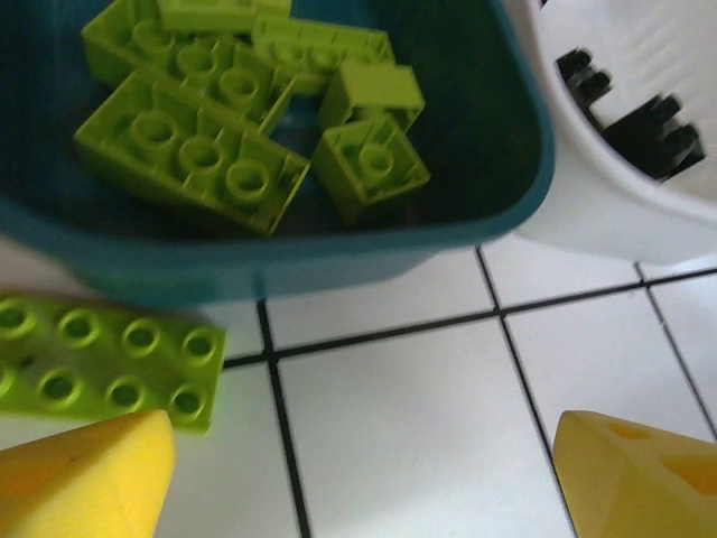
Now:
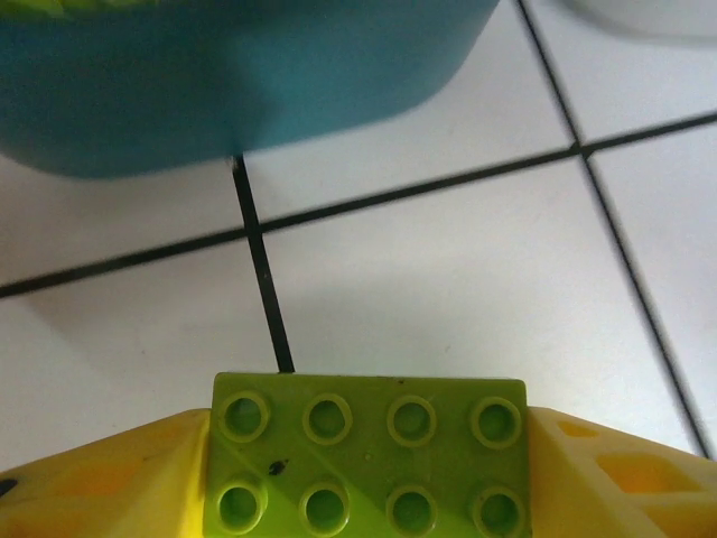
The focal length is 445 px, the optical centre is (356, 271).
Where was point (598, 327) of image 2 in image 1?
[513, 444]
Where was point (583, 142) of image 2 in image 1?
[501, 307]
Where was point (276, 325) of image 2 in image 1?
[286, 438]
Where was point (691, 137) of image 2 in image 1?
[562, 310]
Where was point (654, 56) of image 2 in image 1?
[539, 252]
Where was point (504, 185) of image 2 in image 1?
[452, 334]
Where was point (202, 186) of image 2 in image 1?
[231, 315]
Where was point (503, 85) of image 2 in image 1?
[450, 260]
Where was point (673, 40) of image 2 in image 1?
[550, 244]
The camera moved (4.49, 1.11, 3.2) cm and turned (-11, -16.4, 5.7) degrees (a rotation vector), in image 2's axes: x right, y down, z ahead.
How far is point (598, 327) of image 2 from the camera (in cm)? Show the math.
Same point in image 1: (513, 444)
Lens distortion: small
Without the rotation = (513, 444) rotated by (11, 16.4, -5.7) degrees = (678, 346)
Disparity in x = 678 - 598 = 80 px
Pixels from centre = 678 - 356 = 322 px
Depth = (focal length · move right - pixels from centre · move ahead) / disparity = (445 · 4.49 - 322 · 3.2) / 80 = (1998.05 - 1030.4) / 80 = 967.65 / 80 = 12.1 cm
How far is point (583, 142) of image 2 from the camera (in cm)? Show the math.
Same point in image 1: (501, 307)
Lens distortion: small
Without the rotation = (501, 307) rotated by (11, 16.4, -5.7) degrees = (662, 196)
Disparity in x = 662 - 583 = 79 px
Pixels from centre = 662 - 356 = 306 px
Depth = (focal length · move right - pixels from centre · move ahead) / disparity = (445 · 4.49 - 306 · 3.2) / 79 = (1998.05 - 979.2) / 79 = 1018.85 / 79 = 12.9 cm
